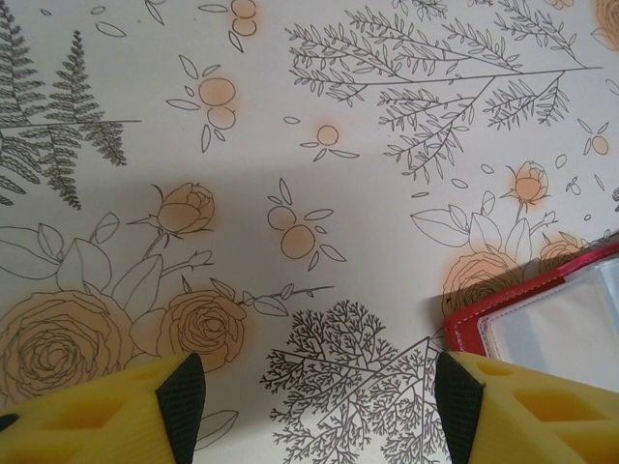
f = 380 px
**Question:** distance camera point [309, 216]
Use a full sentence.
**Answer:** From the lens, point [309, 216] is about 14cm away.

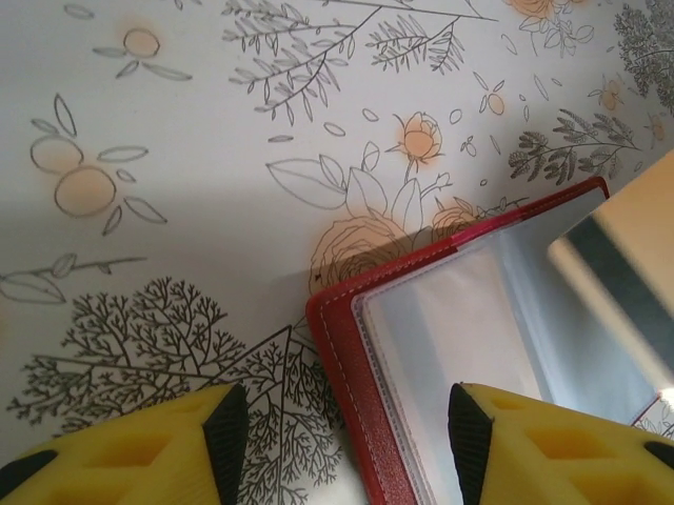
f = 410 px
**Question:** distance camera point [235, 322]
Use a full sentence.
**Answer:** From the lens, point [235, 322] is about 11cm away.

